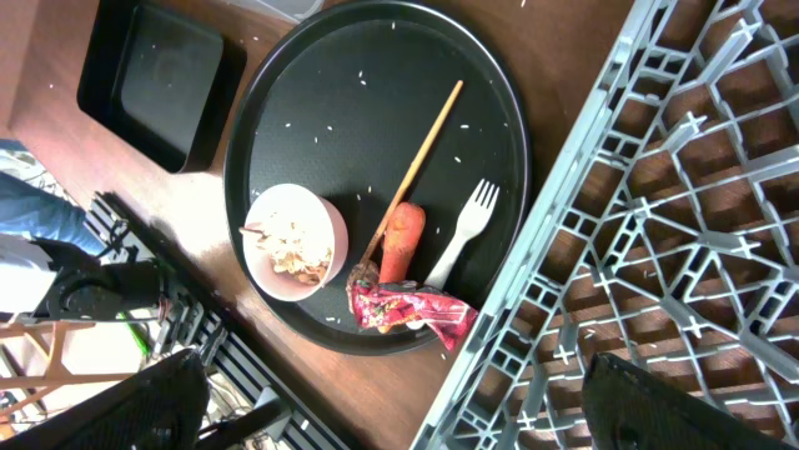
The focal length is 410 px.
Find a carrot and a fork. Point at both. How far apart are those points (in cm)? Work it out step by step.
Carrot: at (406, 223), depth ≈ 37.6 cm
Fork: at (478, 208), depth ≈ 37.0 cm
Offset across the image ≈ 6.7 cm
Depth offset = 37.6 − 37.0 = 0.6 cm
Straight-line distance = √(offset across the image² + depth offset²) = √(6.7² + 0.6²) = 6.7 cm
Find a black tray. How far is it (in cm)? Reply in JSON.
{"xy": [392, 39], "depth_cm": 41.3}
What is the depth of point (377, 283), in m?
0.379
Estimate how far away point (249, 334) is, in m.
0.510
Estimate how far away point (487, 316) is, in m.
0.283
